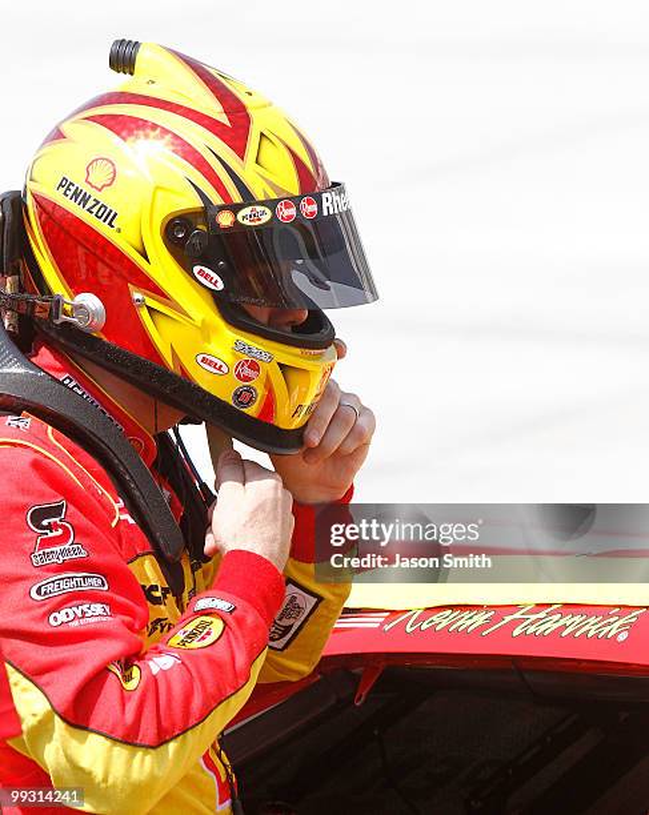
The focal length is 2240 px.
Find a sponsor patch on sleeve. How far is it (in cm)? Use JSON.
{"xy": [292, 615], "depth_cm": 216.1}
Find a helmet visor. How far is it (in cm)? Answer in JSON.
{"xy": [289, 252], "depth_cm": 202.1}
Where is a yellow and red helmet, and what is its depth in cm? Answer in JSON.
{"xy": [196, 244], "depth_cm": 196.0}
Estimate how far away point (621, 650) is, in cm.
205.9
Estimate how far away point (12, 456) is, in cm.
179.1
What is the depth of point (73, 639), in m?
1.72
